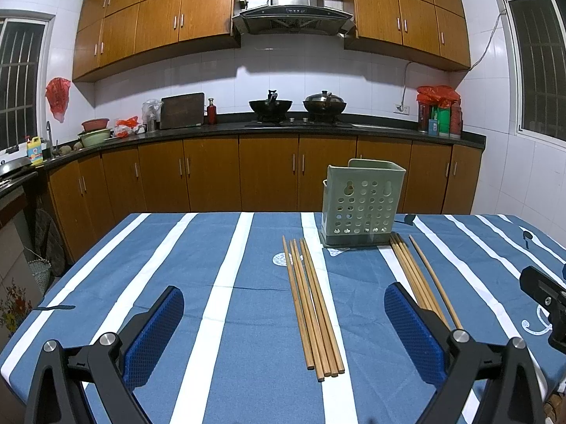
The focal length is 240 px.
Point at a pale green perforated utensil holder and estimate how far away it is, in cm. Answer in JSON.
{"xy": [362, 193], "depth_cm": 37.4}
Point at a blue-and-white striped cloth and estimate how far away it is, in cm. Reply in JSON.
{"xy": [231, 394], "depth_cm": 17.2}
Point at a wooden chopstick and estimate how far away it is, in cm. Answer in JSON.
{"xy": [290, 271], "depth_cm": 35.0}
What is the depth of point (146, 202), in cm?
161.7
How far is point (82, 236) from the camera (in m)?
1.26
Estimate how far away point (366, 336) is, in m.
0.23
